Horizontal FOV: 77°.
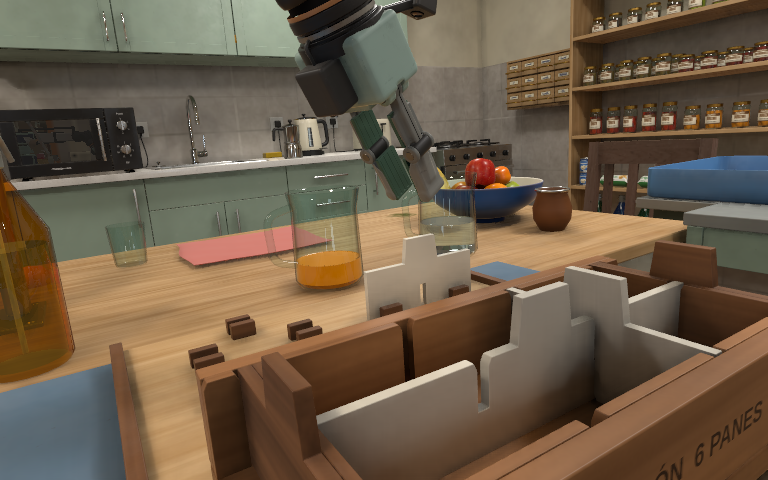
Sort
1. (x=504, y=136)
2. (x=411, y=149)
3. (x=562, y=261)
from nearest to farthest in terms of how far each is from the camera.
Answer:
(x=411, y=149) < (x=562, y=261) < (x=504, y=136)

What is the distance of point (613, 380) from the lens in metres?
0.26

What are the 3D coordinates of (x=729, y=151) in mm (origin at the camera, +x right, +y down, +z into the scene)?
(1789, -458, 2493)

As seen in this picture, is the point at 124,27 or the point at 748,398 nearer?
the point at 748,398

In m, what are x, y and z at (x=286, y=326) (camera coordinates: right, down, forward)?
(-0.094, 0.083, 0.464)

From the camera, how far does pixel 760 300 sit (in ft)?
0.89

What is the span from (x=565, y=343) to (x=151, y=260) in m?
0.98

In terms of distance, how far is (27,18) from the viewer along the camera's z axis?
2.02 metres

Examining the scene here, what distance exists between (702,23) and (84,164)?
9.939 ft

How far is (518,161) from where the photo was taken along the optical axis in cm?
367.4

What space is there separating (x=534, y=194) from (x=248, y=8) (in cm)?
204.0

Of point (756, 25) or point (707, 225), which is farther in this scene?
point (756, 25)

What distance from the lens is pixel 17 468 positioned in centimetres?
29.6

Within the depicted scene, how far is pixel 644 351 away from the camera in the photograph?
0.24 m

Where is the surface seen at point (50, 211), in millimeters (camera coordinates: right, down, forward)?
(-1347, -115, 1944)

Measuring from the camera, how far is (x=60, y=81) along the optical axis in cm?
237.0

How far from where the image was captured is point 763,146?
2368 millimetres

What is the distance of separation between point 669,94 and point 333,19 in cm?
295.1

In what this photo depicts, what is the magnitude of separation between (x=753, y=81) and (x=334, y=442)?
2965 millimetres

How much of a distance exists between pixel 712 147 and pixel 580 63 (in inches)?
65.52

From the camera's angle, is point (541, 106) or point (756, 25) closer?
point (756, 25)

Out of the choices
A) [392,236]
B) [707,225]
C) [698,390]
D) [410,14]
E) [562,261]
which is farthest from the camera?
[392,236]

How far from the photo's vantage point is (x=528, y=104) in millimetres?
3282
